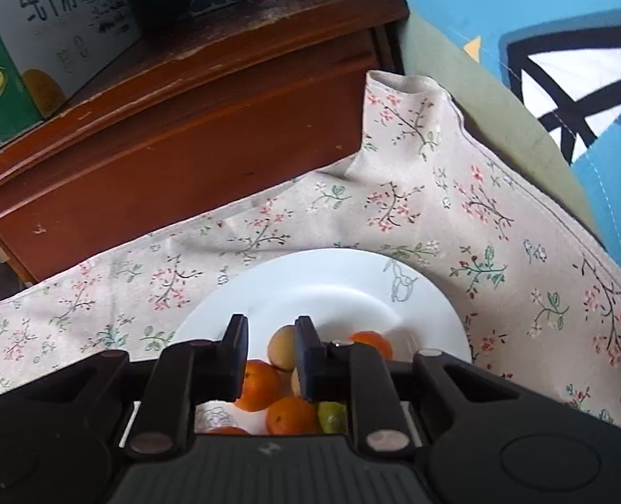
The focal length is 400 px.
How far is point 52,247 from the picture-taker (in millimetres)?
373

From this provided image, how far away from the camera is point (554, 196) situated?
0.593 ft

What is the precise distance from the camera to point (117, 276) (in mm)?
363

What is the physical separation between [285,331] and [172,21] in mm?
471

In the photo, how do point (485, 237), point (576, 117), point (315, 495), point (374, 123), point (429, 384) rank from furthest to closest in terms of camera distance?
1. point (374, 123)
2. point (485, 237)
3. point (576, 117)
4. point (429, 384)
5. point (315, 495)

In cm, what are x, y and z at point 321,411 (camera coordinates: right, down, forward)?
(0.7, 8.6, 20.6)

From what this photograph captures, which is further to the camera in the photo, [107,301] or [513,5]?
[107,301]

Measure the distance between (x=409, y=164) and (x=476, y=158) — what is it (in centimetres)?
11.7

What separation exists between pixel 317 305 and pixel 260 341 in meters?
0.048

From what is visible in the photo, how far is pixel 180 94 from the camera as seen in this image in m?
0.301

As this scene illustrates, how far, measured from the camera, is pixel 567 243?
0.560 ft

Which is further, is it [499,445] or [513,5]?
[513,5]

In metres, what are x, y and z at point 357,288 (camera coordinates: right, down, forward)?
(0.033, 0.025, 0.281)

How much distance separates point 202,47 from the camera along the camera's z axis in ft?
0.876

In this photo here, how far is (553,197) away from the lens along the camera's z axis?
0.597 ft

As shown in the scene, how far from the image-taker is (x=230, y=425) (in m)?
0.235

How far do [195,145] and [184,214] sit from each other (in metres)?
0.078

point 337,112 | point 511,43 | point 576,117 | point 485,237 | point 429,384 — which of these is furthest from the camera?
point 337,112

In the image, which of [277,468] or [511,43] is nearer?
[277,468]

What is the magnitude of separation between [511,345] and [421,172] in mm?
167

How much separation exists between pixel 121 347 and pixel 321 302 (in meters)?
0.174

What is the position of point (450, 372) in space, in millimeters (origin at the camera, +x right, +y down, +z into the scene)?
(32, 28, 86)

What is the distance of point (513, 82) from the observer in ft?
0.570
